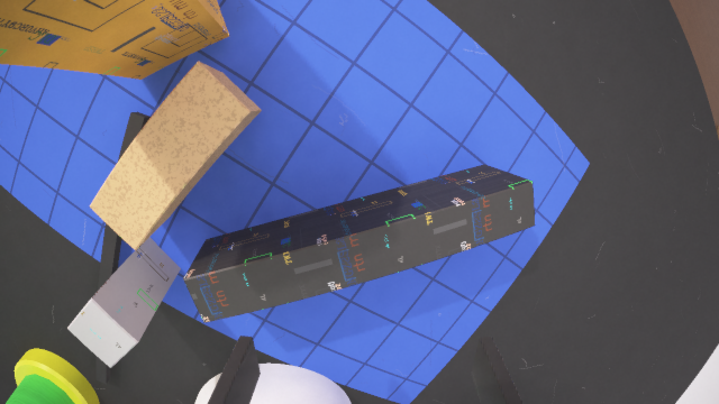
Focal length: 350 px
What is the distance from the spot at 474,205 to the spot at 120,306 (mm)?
About 181 mm.

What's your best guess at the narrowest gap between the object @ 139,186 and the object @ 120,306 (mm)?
About 21 mm.

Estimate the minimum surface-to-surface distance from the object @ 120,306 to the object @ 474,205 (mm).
About 25 mm.

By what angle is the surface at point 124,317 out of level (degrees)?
About 90°.

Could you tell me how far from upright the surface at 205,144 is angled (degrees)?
About 90°.

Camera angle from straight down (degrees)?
About 19°.

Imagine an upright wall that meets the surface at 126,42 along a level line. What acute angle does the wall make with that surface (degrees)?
About 0°.

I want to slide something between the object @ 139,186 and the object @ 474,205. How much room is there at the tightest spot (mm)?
About 27 mm.

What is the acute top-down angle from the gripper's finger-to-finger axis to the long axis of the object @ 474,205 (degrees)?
About 12°.

